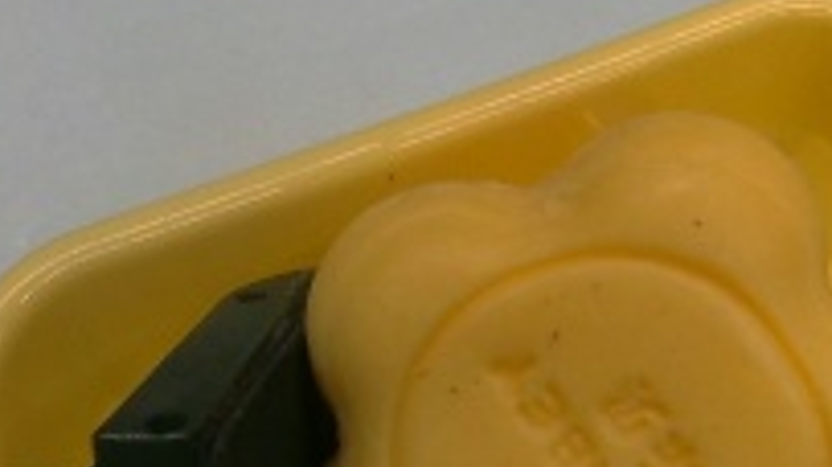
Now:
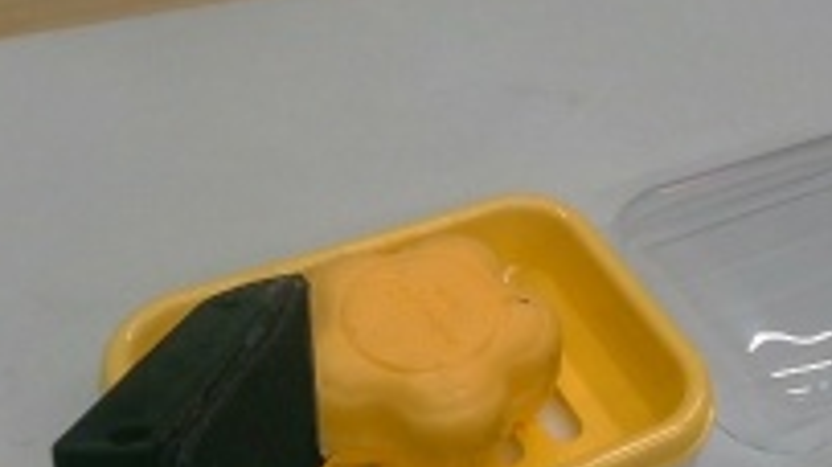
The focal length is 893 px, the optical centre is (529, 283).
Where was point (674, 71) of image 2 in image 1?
out of view
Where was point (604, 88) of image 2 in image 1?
out of view
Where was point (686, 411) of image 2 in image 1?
out of view
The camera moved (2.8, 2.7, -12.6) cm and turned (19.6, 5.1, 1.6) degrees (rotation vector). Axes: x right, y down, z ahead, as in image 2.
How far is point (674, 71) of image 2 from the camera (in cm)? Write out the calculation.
Same point in image 1: out of view, so can't triangulate
Depth ≈ 37.1 cm
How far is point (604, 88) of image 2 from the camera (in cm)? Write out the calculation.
Same point in image 1: out of view, so can't triangulate
Depth ≈ 35.8 cm
